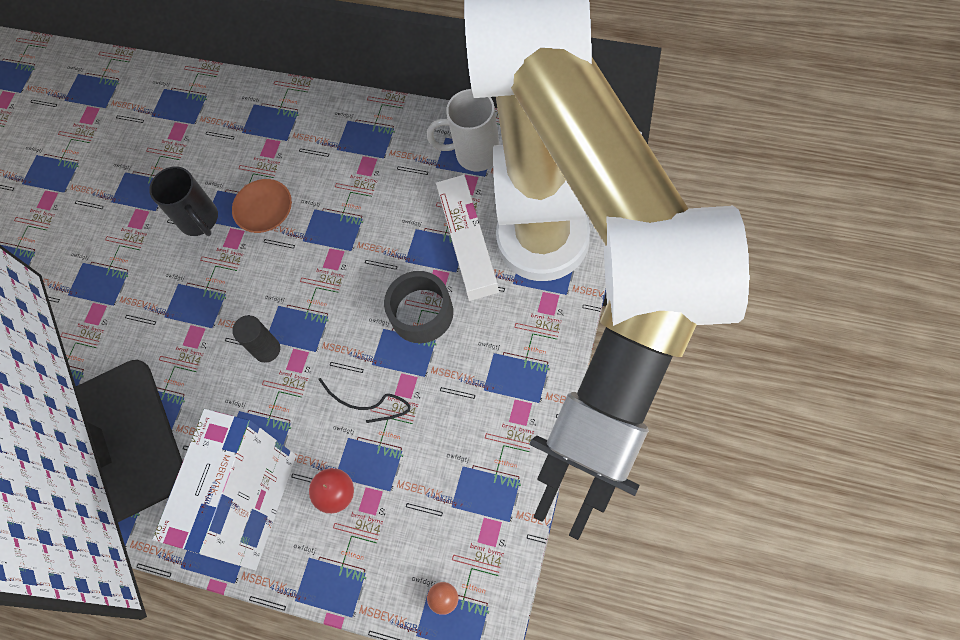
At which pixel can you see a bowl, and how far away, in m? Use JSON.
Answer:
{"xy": [261, 205], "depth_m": 1.360}

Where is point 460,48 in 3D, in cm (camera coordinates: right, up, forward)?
(-2.9, 40.1, 127.1)

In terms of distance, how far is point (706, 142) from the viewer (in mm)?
2157

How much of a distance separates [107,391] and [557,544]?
985 millimetres

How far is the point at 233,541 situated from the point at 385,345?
348 millimetres

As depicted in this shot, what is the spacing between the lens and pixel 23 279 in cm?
119.8

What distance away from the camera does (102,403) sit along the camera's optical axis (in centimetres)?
125.4

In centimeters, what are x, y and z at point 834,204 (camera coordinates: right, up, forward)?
(84.9, 27.7, 205.9)

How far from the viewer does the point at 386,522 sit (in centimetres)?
115.8

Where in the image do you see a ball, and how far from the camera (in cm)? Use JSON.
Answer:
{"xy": [442, 598], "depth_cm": 107.6}

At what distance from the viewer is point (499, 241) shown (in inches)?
49.61

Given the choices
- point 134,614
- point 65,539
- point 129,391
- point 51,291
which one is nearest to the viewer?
point 65,539

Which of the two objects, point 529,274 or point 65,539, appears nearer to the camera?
point 65,539

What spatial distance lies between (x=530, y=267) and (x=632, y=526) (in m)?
0.823

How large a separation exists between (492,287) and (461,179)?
0.183 meters

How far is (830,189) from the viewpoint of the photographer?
6.808ft

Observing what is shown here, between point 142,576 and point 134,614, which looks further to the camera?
point 142,576

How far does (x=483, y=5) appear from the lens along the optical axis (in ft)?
2.584

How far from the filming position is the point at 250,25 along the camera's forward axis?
1.357m
